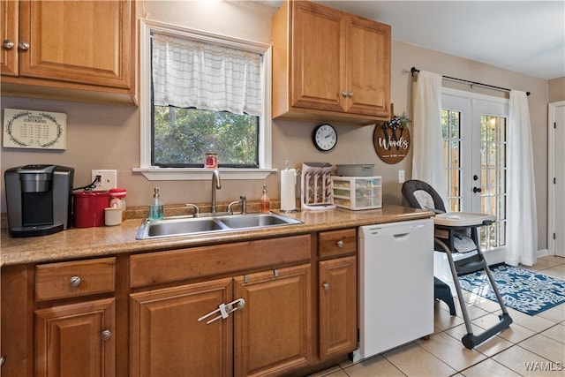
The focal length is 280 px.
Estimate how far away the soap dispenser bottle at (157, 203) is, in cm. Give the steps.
Edges: (156, 187), (155, 220)
Real size ≈ 20.0 cm
Apparent size = √((156 - 155)² + (220 - 187)²) = 33 px
Depth = focal length · real size / apparent size = 280 · 20.0 / 33 = 169.7 cm
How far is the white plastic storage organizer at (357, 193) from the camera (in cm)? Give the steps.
Edges: (333, 193), (382, 193)
Real size ≈ 36.6 cm
Apparent size = 382 - 333 = 49 px
Depth = focal length · real size / apparent size = 280 · 36.6 / 49 = 209.1 cm
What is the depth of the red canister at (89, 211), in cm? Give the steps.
Edges: (91, 190), (91, 227)
Real size ≈ 19.7 cm
Apparent size = 227 - 190 = 37 px
Depth = focal length · real size / apparent size = 280 · 19.7 / 37 = 149.1 cm
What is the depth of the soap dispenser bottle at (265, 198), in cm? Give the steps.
Edges: (265, 184), (265, 213)
Real size ≈ 20.6 cm
Apparent size = 213 - 184 = 29 px
Depth = focal length · real size / apparent size = 280 · 20.6 / 29 = 198.9 cm
